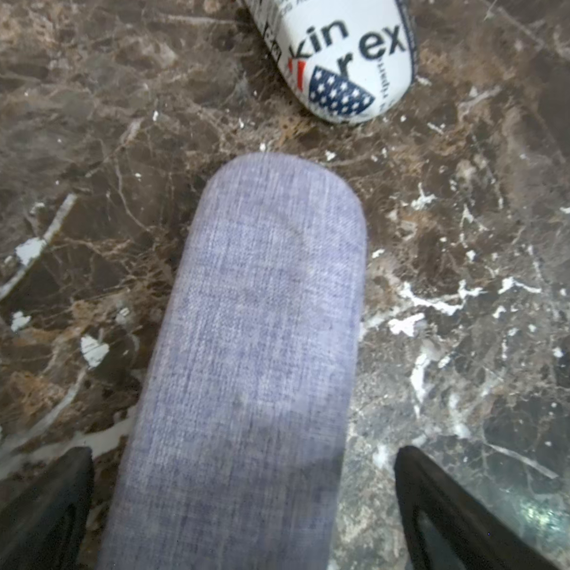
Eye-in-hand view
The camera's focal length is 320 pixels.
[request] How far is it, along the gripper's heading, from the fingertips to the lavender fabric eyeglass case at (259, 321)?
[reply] 1.4 cm
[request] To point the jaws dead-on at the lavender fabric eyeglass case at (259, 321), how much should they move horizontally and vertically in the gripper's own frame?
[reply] right 0.5 cm; up 3.8 cm
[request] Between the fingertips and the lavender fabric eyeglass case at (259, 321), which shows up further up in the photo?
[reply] the lavender fabric eyeglass case at (259, 321)
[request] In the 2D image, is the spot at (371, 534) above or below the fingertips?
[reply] below
